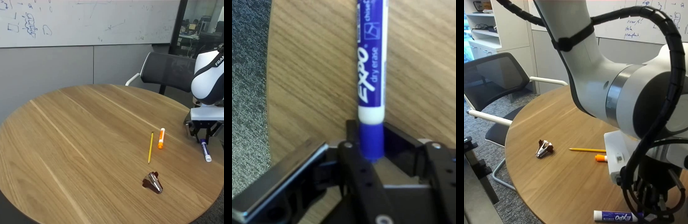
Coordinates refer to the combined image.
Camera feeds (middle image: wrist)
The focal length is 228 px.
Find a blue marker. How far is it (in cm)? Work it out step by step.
Location: (373, 74)
Opposite edges: (358, 80), (385, 80)
Apparent span = 385 - 358 = 27 px
Real span ≈ 1.8 cm
Distance from the camera = focal length * real span / apparent span = 228 * 1.8 / 27 = 15.2 cm
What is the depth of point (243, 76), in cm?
96.9
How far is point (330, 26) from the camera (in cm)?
16.5
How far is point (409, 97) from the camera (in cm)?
15.6
